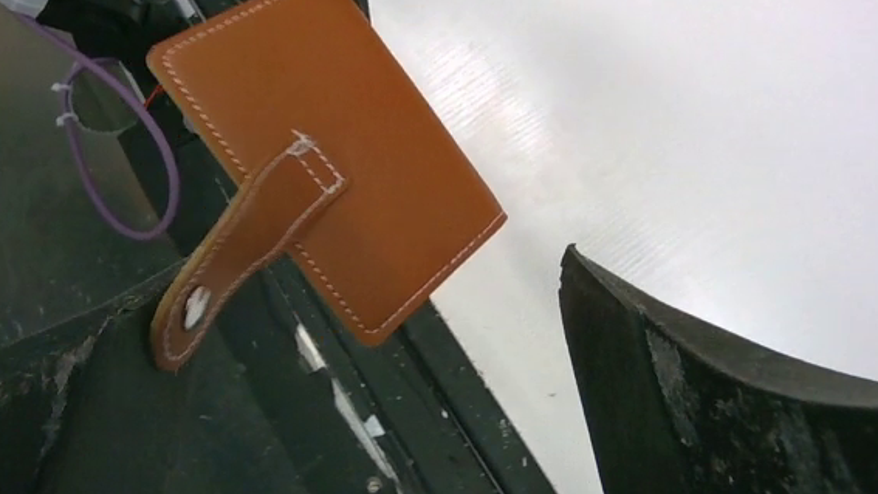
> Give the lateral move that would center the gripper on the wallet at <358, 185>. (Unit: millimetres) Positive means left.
9
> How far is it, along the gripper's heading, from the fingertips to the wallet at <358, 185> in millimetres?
41
